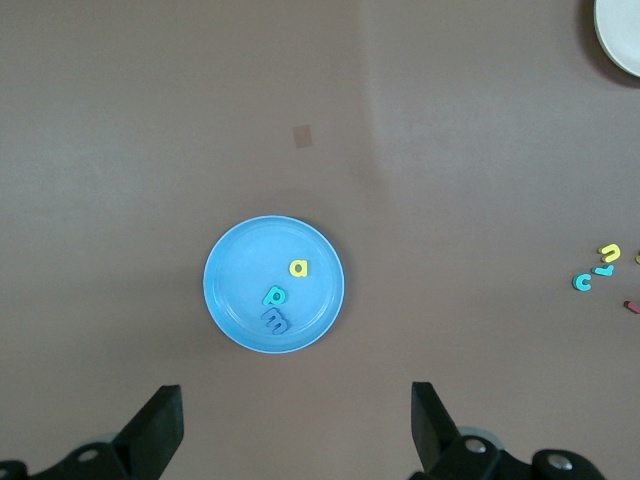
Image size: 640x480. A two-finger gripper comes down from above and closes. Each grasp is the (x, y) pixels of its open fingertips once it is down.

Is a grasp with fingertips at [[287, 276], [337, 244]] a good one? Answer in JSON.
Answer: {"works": true}

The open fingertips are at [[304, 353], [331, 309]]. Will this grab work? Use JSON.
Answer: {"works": false, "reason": "finger_hits_object"}

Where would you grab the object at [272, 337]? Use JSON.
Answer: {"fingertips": [[255, 323], [282, 279]]}

